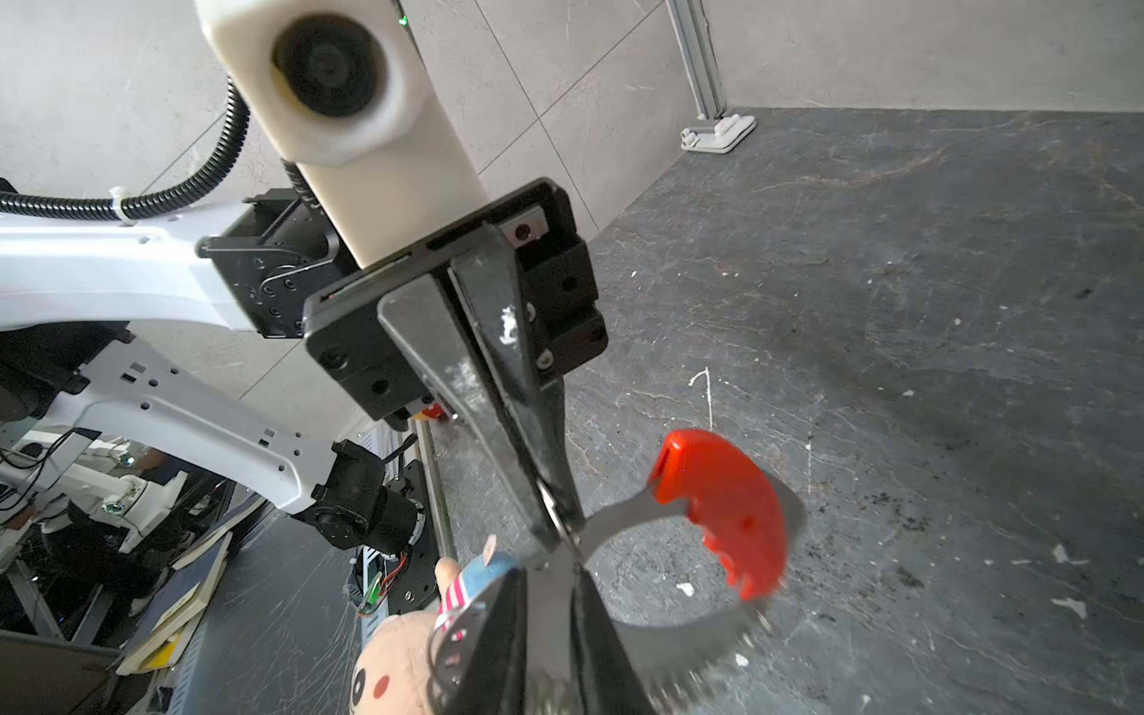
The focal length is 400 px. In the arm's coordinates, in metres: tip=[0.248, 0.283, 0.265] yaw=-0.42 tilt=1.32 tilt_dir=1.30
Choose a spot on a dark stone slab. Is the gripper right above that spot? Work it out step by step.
Dark stone slab: pixel (891, 271)
Where the gripper would land: below the image
Error right in the image ≈ 0.225 m
Error up in the image ≈ 0.277 m
Image right, in the arm's axes = (cos(yaw), sin(yaw)) = (cos(-0.42), sin(-0.42)) = (0.913, -0.408)
Image up, in the arm's axes = (-sin(yaw), cos(yaw)) = (0.408, 0.913)
Move = error right · image right + error up · image up = 0.225 · (0.913, -0.408) + 0.277 · (0.408, 0.913) = (0.318, 0.161) m
New position = tip + move = (0.248, 0.283) + (0.318, 0.161) = (0.566, 0.444) m
Length of the move = √(0.318² + 0.161²) = 0.356 m
Lined up (within 0.02 m)? 0.356 ≥ 0.02, so no
